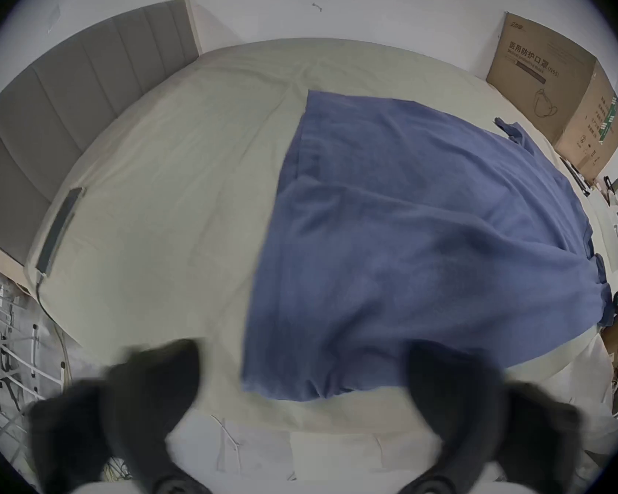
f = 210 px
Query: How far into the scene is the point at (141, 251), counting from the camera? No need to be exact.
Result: 156 millimetres
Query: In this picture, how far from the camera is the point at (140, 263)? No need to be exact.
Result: 151 millimetres
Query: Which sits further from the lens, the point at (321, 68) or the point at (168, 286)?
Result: the point at (321, 68)
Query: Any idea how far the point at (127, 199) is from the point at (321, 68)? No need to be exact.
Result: 450 millimetres
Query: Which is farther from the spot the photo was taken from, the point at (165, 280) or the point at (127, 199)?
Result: the point at (127, 199)
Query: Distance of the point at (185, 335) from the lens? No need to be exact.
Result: 127 millimetres
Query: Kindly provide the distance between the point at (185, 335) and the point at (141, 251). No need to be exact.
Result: 96 millimetres
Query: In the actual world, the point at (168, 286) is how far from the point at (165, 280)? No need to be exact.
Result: 7 millimetres
